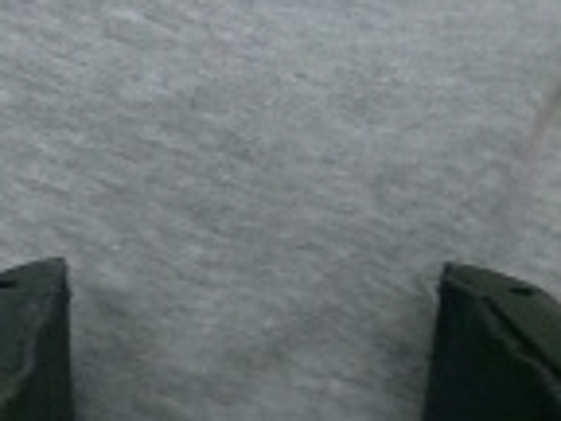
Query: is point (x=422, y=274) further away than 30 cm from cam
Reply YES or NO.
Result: NO
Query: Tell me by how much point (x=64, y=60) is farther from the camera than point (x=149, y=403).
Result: About 2.2 cm
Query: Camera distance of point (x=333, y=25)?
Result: About 12.1 cm
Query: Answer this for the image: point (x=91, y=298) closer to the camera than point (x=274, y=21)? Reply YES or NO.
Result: YES
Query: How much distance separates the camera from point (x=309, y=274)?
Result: About 10.1 cm
